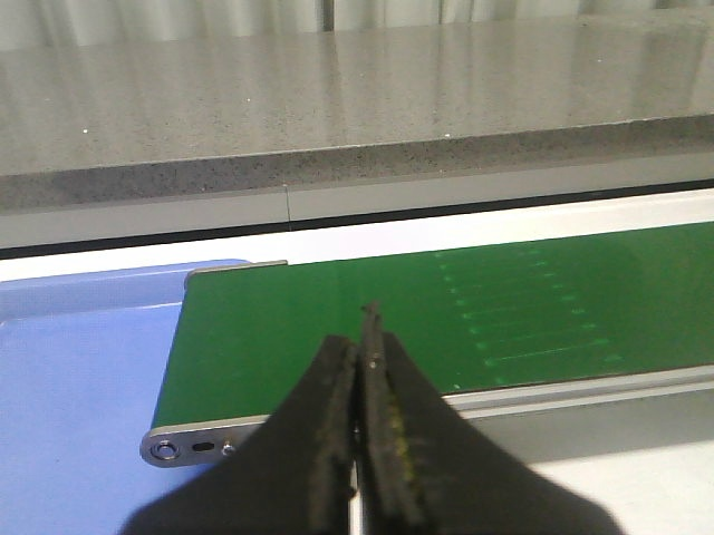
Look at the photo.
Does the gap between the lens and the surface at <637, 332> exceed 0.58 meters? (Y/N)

N

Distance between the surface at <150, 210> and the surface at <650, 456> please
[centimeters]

50 centimeters

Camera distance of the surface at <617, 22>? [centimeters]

106 centimeters

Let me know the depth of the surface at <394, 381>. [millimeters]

93 millimeters

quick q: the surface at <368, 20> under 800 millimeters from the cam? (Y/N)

N

